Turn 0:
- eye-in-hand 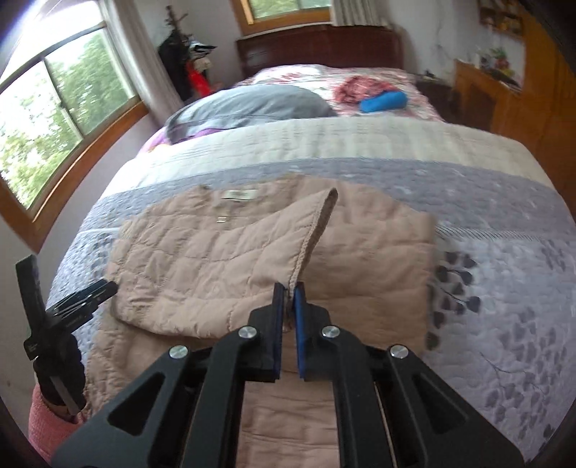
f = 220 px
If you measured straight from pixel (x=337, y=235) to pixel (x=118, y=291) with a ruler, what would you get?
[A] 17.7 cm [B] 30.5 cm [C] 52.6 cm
[B]
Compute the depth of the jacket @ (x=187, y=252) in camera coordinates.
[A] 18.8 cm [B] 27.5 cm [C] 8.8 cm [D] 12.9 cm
[B]
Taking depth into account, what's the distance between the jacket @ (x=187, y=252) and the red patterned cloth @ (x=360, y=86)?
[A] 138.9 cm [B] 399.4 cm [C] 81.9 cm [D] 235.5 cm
[A]
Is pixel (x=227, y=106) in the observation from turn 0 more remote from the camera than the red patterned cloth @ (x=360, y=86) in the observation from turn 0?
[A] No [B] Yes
[A]
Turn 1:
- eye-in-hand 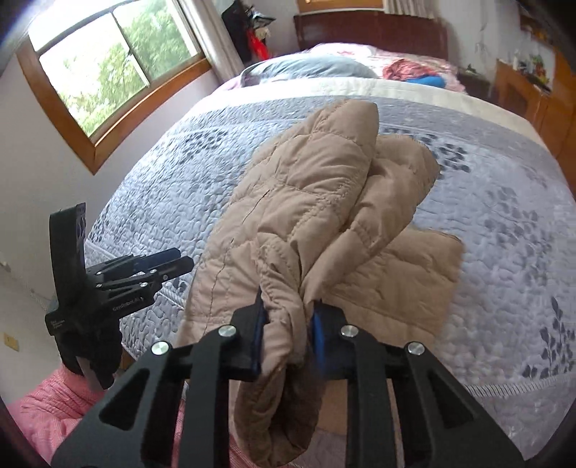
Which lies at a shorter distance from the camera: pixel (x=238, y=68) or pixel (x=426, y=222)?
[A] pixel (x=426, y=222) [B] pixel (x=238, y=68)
[A]
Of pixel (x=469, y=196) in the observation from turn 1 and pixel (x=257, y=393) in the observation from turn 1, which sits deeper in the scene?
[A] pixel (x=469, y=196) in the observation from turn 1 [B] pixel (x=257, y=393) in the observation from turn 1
[A]
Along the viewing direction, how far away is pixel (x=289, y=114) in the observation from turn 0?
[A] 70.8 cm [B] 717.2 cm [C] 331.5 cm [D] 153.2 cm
[A]
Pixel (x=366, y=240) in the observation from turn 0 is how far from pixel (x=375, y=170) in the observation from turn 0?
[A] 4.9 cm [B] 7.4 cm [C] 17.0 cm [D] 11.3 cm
[C]
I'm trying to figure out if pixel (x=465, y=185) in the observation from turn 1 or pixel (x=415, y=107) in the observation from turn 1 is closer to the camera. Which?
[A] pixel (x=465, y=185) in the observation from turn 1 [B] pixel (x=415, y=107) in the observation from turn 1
[A]
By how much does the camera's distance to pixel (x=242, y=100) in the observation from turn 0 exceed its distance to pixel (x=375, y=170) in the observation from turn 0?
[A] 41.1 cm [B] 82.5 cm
[A]
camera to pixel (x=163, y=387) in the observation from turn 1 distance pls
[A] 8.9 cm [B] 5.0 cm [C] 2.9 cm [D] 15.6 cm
[B]
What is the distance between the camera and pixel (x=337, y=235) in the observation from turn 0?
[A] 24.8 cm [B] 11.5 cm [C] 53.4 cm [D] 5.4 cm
[A]
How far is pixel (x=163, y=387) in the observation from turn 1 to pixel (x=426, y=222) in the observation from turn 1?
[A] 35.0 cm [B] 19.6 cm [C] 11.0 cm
[A]
